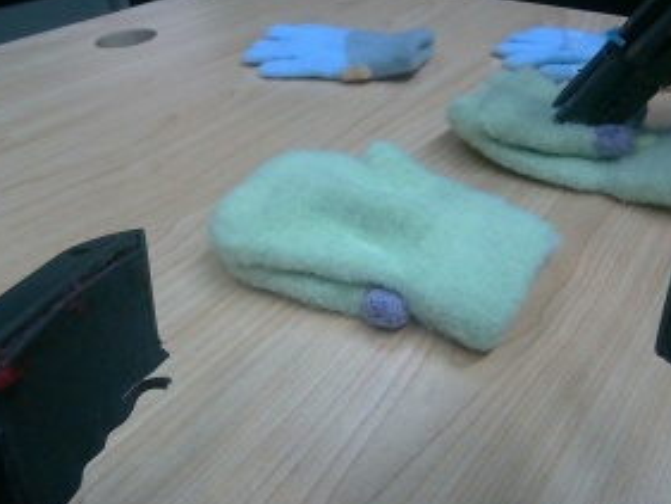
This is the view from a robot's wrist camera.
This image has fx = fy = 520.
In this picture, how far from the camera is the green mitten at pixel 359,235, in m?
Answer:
Approximately 0.176 m.
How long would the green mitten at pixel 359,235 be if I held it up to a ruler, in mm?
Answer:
It comes to about 106 mm.
